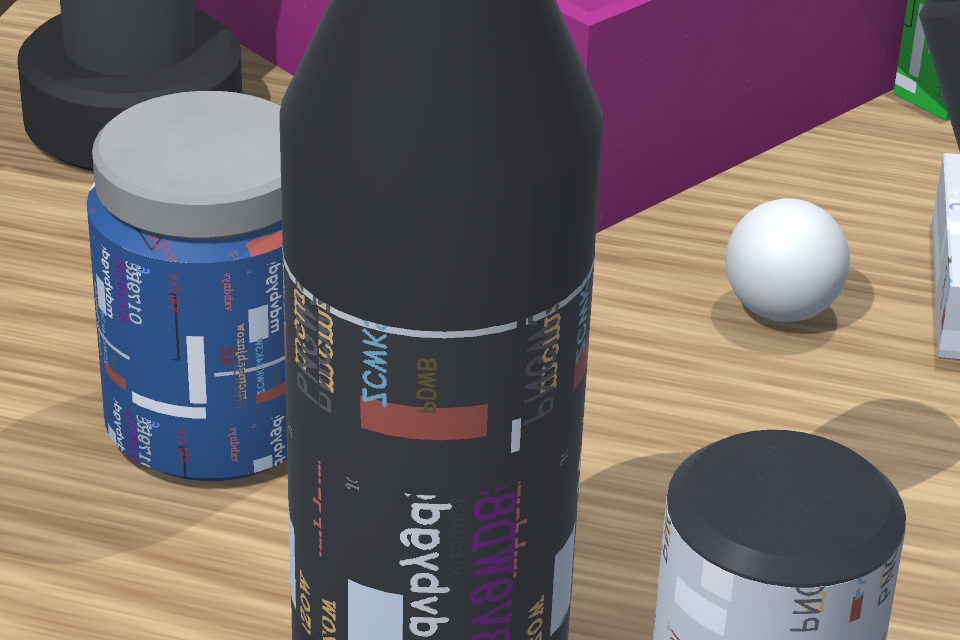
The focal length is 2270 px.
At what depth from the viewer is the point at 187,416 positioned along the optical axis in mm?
692

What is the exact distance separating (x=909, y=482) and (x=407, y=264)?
268 mm

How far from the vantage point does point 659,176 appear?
85.1cm

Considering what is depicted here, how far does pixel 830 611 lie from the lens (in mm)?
490

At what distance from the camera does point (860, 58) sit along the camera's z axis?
0.910 meters

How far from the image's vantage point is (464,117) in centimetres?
49.9

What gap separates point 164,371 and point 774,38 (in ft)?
0.982

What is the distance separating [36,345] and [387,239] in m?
0.292

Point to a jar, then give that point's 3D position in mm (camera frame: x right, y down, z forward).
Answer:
[191,284], at (-84, -10, 664)

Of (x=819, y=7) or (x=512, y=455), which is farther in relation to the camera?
(x=819, y=7)

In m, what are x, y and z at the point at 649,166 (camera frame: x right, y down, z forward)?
(0.063, -0.057, 0.844)

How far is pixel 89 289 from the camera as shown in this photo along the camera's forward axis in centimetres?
80.0

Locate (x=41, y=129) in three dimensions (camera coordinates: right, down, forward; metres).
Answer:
(-0.167, -0.072, 0.864)

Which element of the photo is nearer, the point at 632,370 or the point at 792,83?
the point at 632,370

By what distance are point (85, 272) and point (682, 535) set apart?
36.8 cm

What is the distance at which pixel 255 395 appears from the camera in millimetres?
692

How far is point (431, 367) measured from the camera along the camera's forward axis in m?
0.529
